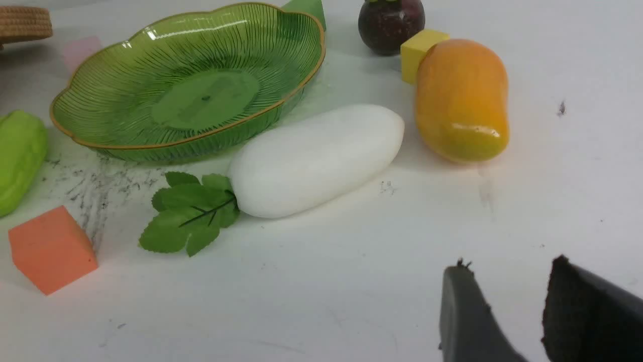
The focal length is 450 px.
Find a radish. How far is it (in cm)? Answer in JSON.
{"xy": [316, 158], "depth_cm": 28.1}
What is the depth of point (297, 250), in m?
0.288
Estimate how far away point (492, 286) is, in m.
0.247
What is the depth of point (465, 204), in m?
0.292
